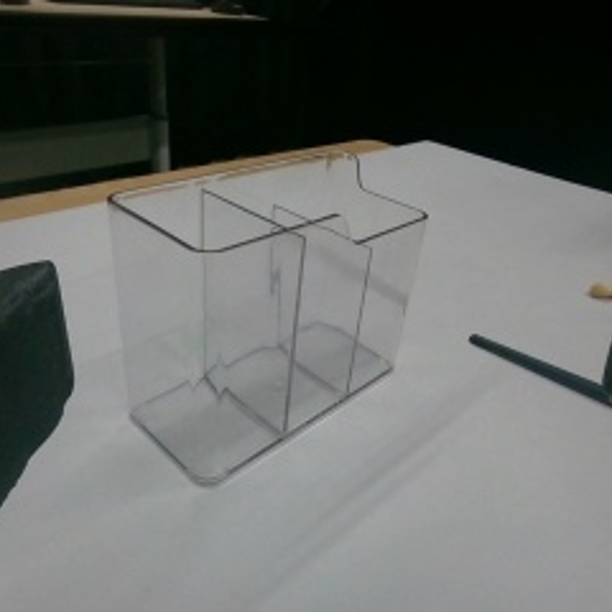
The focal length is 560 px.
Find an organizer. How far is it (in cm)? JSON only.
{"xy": [266, 251], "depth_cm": 17.8}
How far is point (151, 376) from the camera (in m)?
0.213
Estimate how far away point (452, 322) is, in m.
0.341
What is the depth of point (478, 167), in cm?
67.3
